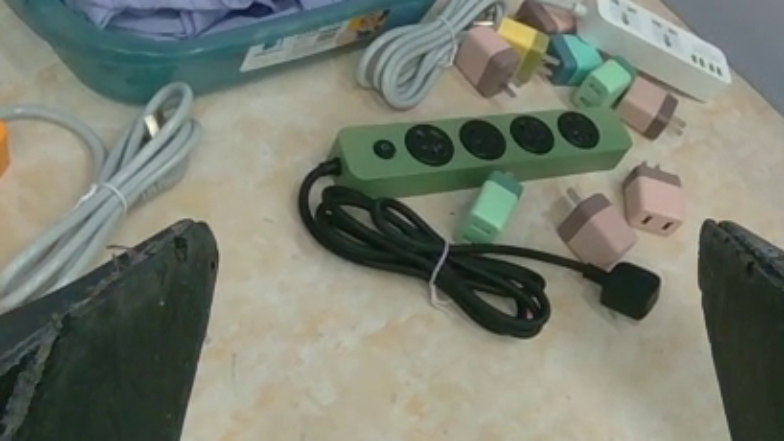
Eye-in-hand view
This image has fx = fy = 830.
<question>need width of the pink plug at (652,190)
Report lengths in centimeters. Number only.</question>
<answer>4.9</answer>
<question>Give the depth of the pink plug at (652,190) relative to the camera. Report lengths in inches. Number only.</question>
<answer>25.6</answer>
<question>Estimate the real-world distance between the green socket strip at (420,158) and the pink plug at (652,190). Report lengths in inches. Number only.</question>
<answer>7.6</answer>
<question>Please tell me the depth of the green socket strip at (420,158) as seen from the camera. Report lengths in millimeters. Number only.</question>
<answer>582</answer>
